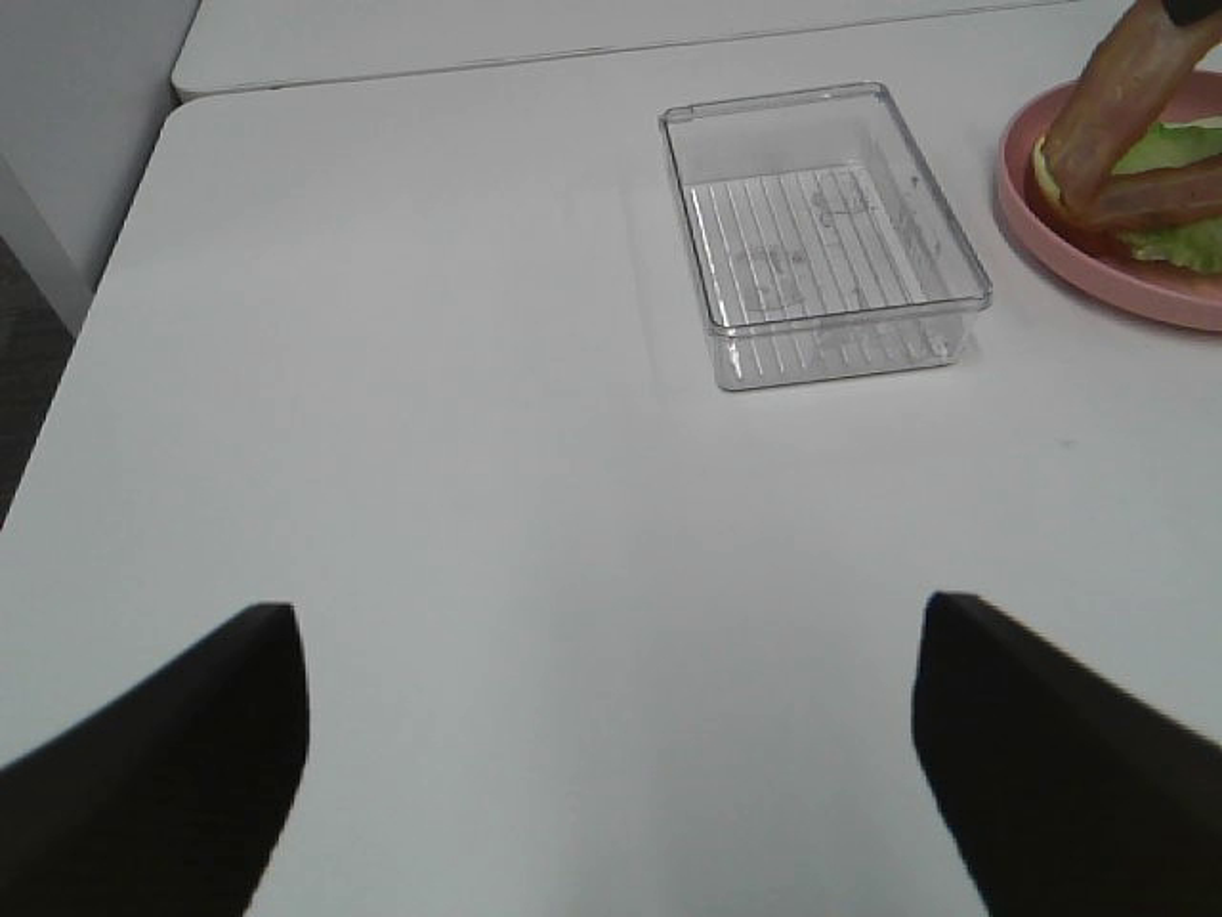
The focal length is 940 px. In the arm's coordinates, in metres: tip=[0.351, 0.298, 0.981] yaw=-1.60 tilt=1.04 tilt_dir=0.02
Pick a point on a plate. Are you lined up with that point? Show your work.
Plate: at (1169, 295)
Going straight down, the gripper lands: below the image
Error right in the image ≈ 0.263 m
Error up in the image ≈ 0.286 m
Image right, in the arm's axes = (cos(yaw), sin(yaw)) = (cos(-1.60), sin(-1.60)) = (-0.029, -1.000)
Image up, in the arm's axes = (-sin(yaw), cos(yaw)) = (1.000, -0.029)
Move = error right × image right + error up × image up = 0.263 × (-0.029, -1.000) + 0.286 × (1.000, -0.029) = (0.278, -0.271) m
New position = tip + move = (0.351, 0.298) + (0.278, -0.271) = (0.629, 0.027) m
Distance to move = √(0.278² + (-0.271)²) = 0.388 m
Lined up (within 0.02 m)? 0.388 ≥ 0.02, so no
